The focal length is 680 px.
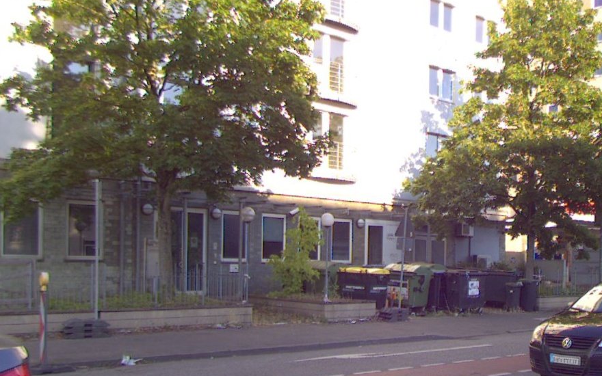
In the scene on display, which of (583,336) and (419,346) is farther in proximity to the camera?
(419,346)

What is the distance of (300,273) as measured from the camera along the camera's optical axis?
64.3 feet

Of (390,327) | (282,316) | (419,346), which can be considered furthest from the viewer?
(282,316)

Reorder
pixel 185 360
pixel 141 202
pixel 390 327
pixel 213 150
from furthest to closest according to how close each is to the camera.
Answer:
1. pixel 141 202
2. pixel 390 327
3. pixel 213 150
4. pixel 185 360

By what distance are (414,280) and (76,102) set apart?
33.7ft

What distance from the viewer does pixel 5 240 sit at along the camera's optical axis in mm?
18993

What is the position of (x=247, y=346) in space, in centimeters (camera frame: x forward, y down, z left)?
(1280, 289, 100)

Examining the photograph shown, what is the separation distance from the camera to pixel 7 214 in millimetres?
15803

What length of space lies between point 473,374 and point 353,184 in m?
16.9

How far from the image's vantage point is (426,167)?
26629 mm

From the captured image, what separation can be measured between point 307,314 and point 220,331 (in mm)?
3824

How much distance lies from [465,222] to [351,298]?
479 inches

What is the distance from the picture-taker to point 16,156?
17170 millimetres

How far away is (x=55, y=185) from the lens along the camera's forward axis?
54.1 feet

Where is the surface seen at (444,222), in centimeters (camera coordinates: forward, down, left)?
(2886, 141, -621)

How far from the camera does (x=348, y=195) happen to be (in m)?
25.7

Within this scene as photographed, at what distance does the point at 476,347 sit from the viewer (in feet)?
41.8

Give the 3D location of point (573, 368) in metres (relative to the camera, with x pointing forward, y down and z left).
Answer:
(7.99, 2.14, -3.40)

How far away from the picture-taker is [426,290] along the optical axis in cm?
2016

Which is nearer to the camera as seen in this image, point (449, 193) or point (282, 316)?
point (282, 316)

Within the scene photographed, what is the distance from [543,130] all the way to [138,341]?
14496 mm

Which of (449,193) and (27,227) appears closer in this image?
(27,227)

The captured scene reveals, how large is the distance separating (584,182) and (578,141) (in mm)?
2399
